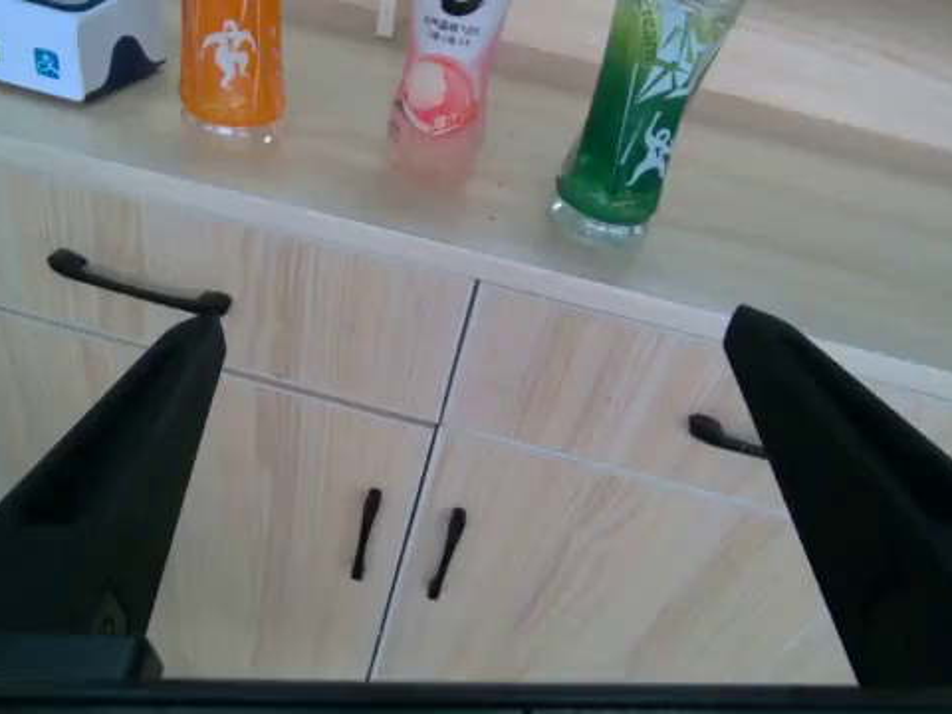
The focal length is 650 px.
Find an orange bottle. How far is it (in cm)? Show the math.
Location: (231, 58)
Edge pixels: (181, 69), (282, 69)
Size in the image = 282 - 181 = 101 px
Actual size ~ 6.3 cm
Distance from the camera = focal length * actual size / size in the image = 650 * 6.3 / 101 = 40.5 cm
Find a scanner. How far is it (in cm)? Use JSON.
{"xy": [50, 46], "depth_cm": 42.4}
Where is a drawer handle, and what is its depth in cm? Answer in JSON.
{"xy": [139, 288], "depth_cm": 46.1}
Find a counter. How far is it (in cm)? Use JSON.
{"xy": [911, 189], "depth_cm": 62.3}
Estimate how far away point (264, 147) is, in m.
0.46
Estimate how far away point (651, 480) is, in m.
0.52
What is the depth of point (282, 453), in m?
0.56
